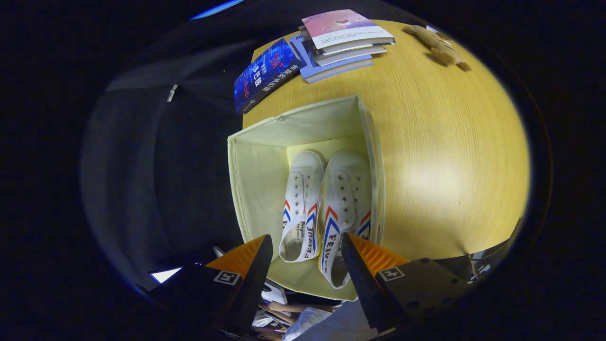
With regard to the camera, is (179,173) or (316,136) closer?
(316,136)

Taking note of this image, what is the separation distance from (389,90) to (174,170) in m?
0.900

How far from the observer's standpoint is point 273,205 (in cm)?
30.4

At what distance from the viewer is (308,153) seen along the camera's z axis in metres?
0.293

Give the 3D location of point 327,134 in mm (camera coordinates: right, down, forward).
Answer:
(37, -85, 262)

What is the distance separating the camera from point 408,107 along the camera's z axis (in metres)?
0.223

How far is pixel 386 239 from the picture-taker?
0.918 ft

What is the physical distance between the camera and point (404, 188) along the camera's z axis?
253 mm

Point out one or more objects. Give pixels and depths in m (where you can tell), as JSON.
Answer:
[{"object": "wooden table", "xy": [440, 156]}, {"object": "dark blue book", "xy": [265, 73], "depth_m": 0.318}, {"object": "open storage box", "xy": [258, 161], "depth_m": 0.276}, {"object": "small plush toy", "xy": [438, 45]}]

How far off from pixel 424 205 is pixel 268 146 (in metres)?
0.340

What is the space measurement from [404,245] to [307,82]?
0.487 meters

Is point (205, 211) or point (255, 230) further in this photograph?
point (205, 211)

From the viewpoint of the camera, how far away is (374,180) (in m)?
0.122

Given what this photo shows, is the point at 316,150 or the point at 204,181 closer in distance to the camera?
the point at 316,150

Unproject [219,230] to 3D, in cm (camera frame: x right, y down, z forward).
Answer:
(-49.5, 34.8, 73.0)

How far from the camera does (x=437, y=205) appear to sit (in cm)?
21.7

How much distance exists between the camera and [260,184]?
0.277 metres

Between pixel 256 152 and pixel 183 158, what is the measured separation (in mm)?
620
